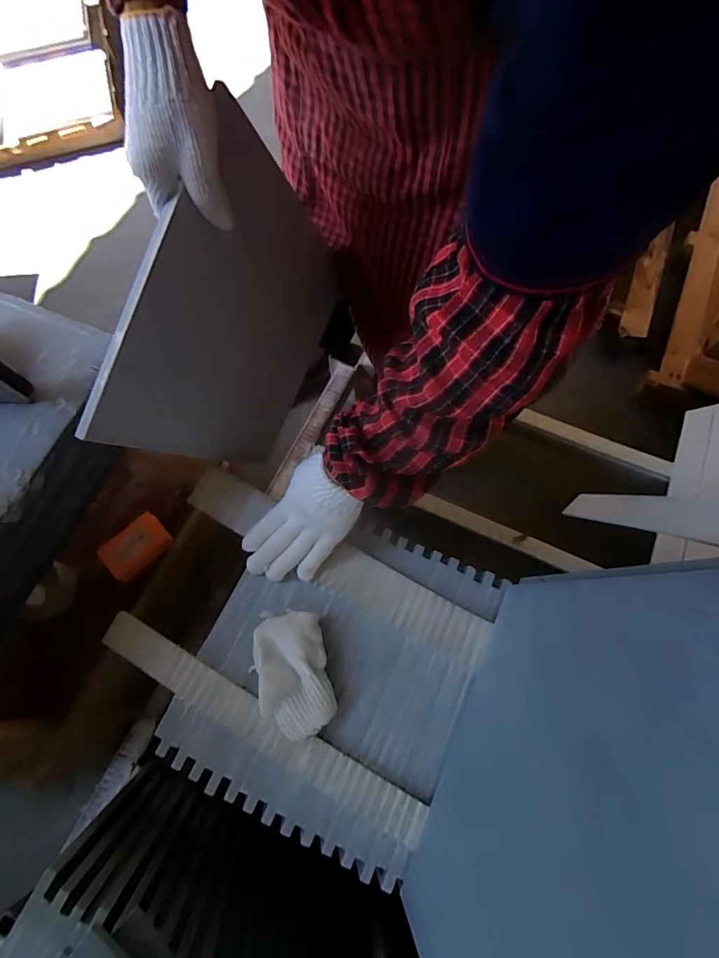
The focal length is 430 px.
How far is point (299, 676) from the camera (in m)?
0.438
